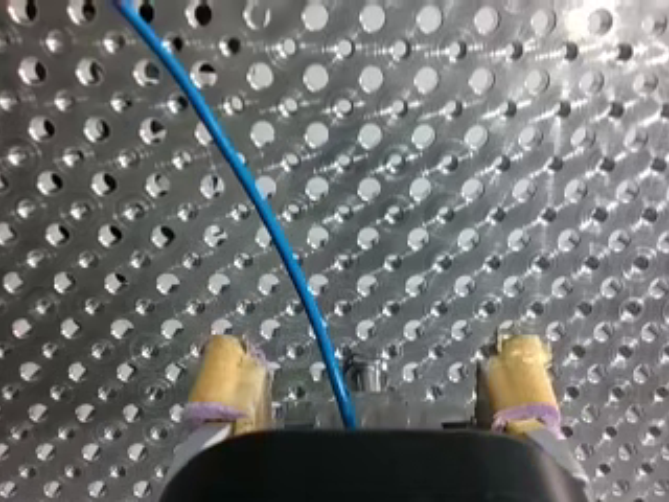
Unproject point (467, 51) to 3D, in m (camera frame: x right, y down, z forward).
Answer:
(0.047, -0.071, 0.223)

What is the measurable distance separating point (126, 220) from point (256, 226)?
4.9 centimetres

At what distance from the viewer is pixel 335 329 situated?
259 mm

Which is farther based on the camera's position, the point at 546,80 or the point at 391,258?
the point at 391,258

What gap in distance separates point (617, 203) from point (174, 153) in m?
0.170

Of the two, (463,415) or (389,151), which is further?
(463,415)

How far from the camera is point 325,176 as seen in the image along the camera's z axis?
0.238 meters

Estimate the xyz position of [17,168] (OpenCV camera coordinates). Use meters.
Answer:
(-0.116, -0.030, 0.240)

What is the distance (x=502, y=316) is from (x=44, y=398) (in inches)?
7.67

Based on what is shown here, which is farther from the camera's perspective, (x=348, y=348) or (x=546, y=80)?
(x=348, y=348)

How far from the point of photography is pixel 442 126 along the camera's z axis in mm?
232

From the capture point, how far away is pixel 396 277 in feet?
0.823

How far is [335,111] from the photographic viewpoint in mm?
231

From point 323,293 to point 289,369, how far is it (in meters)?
0.037

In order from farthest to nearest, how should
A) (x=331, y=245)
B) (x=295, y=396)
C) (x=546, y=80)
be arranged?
(x=295, y=396), (x=331, y=245), (x=546, y=80)

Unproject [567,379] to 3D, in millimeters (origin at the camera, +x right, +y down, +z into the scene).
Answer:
(100, 55, 265)

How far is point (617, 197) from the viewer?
9.44 inches

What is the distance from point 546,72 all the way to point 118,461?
0.238m

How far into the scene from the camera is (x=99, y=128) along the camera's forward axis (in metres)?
0.237

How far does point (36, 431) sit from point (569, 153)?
0.813 feet

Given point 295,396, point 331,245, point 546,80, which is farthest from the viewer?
point 295,396

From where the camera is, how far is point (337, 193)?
0.789 ft

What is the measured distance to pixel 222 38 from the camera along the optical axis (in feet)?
0.734
